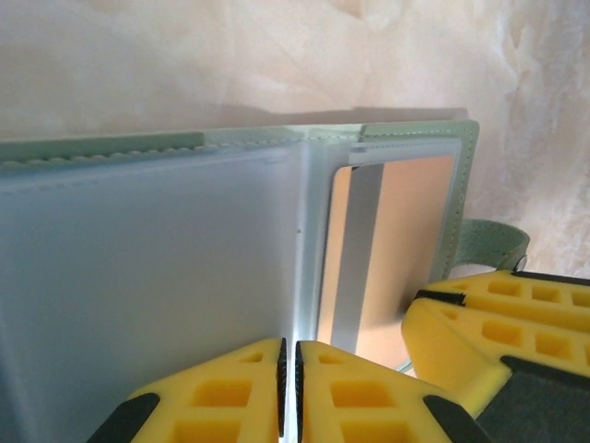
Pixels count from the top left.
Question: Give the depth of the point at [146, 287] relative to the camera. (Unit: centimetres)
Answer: 7.3 centimetres.

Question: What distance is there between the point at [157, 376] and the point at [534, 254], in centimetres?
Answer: 22.9 centimetres.

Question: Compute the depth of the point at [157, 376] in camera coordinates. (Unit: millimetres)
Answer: 81 millimetres.

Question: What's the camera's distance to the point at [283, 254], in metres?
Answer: 0.091 metres.

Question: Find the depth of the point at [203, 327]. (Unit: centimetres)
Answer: 8.3 centimetres.

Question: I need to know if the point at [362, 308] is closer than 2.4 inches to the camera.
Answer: Nope.

